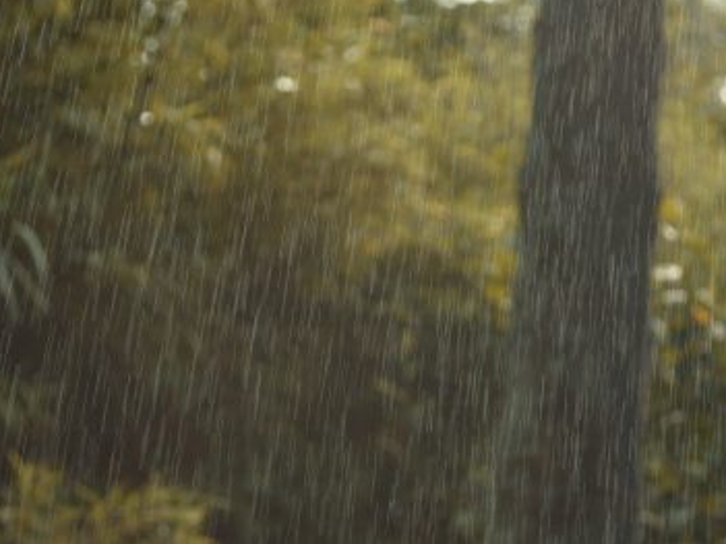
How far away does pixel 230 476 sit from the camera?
1127 cm

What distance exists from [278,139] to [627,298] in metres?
5.23

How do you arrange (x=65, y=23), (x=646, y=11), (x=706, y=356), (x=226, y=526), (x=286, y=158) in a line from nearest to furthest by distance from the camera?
(x=646, y=11) → (x=706, y=356) → (x=65, y=23) → (x=286, y=158) → (x=226, y=526)

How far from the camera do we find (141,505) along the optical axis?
8023mm

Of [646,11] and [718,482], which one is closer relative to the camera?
[646,11]

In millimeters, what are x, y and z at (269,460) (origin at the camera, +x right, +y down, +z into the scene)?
(-573, 1161, 11368)

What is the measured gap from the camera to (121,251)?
886 centimetres

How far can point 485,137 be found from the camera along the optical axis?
12190mm

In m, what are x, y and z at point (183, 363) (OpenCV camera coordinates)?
(-1.01, 0.51, 10.35)

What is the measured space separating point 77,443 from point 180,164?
98.2 inches

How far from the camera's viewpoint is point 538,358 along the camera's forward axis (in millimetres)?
4501

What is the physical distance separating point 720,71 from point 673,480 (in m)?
3.49

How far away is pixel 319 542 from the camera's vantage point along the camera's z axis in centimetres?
1174

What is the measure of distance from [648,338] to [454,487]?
734 cm

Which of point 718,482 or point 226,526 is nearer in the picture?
point 718,482

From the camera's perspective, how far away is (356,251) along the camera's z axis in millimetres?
10351

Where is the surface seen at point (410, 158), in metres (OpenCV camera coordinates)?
(0.26, -0.63, 10.09)

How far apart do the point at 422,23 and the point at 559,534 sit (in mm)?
9210

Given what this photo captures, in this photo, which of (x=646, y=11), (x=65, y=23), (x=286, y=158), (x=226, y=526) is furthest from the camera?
(x=226, y=526)

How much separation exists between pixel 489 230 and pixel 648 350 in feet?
18.7

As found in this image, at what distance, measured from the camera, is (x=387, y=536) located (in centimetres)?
1185

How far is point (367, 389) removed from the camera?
1159cm

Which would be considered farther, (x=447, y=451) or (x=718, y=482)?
(x=447, y=451)
